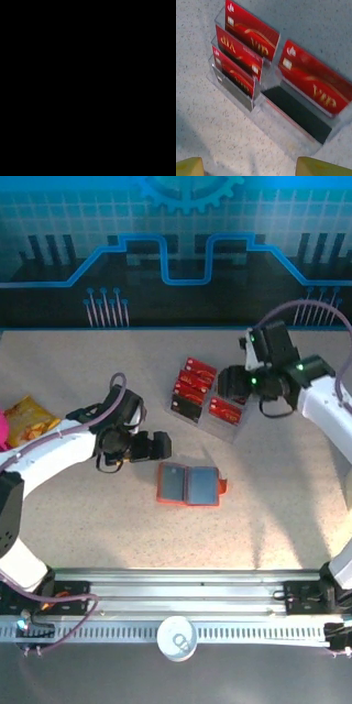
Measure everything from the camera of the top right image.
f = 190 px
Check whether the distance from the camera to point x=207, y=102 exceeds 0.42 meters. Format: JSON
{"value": false}
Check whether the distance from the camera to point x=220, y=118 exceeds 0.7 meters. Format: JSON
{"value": false}
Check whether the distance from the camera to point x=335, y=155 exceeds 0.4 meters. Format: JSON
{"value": false}
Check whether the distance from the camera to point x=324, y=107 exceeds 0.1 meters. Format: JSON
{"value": true}
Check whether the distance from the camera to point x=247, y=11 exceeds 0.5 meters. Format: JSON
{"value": false}
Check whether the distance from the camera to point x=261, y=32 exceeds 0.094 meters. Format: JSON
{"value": true}
